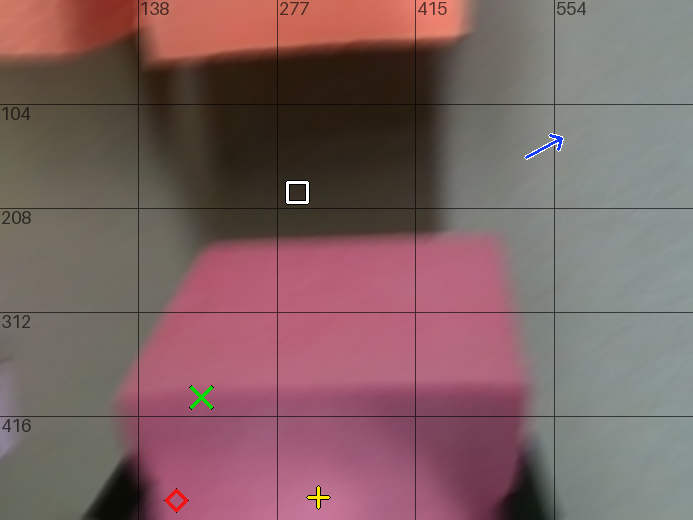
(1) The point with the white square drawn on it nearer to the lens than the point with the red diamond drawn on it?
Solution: Nope
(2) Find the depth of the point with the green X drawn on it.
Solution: Approx. 13.1 centimetres
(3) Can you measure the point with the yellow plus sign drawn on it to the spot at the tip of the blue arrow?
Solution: Approx. 12.1 centimetres
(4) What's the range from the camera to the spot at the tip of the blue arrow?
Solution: Approx. 22.0 centimetres
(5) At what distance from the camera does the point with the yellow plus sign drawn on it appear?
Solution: Approx. 13.5 centimetres
